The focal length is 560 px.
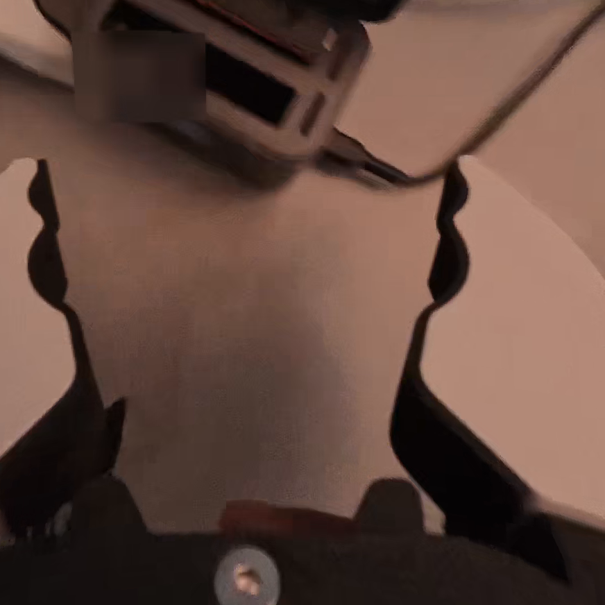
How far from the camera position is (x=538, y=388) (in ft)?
0.257

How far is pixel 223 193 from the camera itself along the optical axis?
0.190m

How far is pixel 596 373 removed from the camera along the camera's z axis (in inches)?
3.18

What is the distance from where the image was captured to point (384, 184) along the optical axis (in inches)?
7.87

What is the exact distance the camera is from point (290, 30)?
140mm

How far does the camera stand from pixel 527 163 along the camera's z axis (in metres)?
0.209
